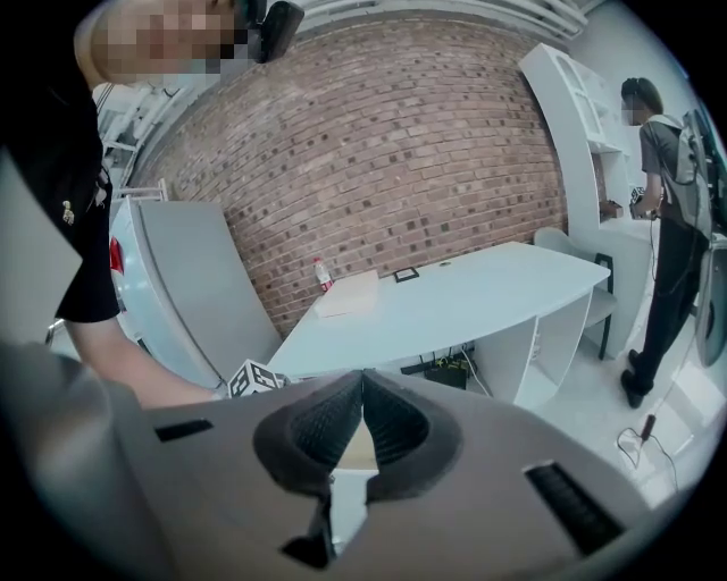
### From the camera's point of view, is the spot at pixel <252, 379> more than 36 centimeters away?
no

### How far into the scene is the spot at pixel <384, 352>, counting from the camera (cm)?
The camera is 42.2 centimeters from the spot at pixel <384, 352>.

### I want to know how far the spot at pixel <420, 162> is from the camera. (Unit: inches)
Its depth is about 29.4 inches.

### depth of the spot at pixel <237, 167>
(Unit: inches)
Maybe 30.4 inches.

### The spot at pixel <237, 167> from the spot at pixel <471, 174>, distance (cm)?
Around 136.4 centimeters, point to point.

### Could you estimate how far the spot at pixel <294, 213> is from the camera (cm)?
I'd say 87.3 centimeters.

